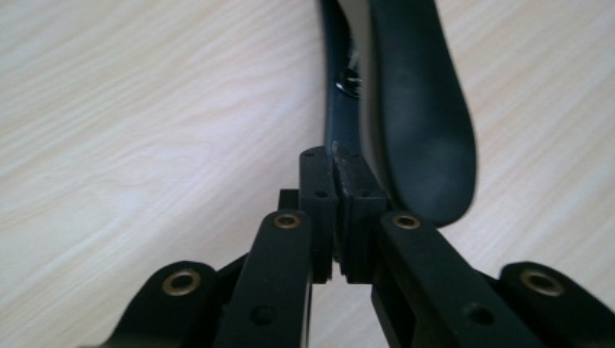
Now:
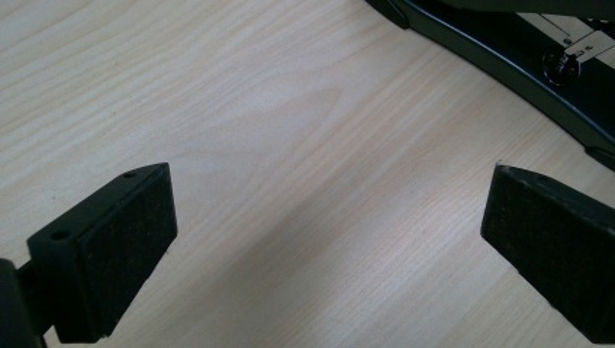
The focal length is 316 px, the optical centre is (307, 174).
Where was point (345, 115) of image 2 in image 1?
[289, 110]
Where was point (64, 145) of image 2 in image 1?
[59, 137]
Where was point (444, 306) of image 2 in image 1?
hidden
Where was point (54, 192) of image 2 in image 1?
[49, 173]
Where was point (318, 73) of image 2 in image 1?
[267, 77]
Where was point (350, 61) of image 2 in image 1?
[295, 66]
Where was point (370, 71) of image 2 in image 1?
[312, 74]
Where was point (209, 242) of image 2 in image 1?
[169, 213]
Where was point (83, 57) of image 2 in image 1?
[78, 70]
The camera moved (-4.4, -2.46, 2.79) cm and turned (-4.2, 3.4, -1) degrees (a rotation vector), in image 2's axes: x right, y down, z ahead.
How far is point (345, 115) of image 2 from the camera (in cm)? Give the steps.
Match in image 1: (289, 110)
Lens distortion: small
Corrected for the turn = (289, 110) rotated by (4.2, -3.4, 1) degrees = (271, 85)
Disparity in x = 271 - 345 = -74 px
Pixels from centre = 271 - 307 = -36 px
Depth = (focal length × move right - pixels from centre × move ahead) / disparity = (316 × (-4.4) - (-36) × 2.79) / (-74) = (-1390.4 - (-100.44)) / (-74) = -1289.96 / (-74) = 17.4 cm
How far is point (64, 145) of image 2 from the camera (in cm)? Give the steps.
Match in image 1: (59, 137)
Lens distortion: small
Corrected for the turn = (59, 137) rotated by (4.2, -3.4, 1) degrees = (25, 106)
Disparity in x = 25 - 64 = -39 px
Pixels from centre = 25 - 307 = -282 px
Depth = (focal length × move right - pixels from centre × move ahead) / disparity = (316 × (-4.4) - (-282) × 2.79) / (-39) = (-1390.4 - (-786.78)) / (-39) = -603.62 / (-39) = 15.5 cm
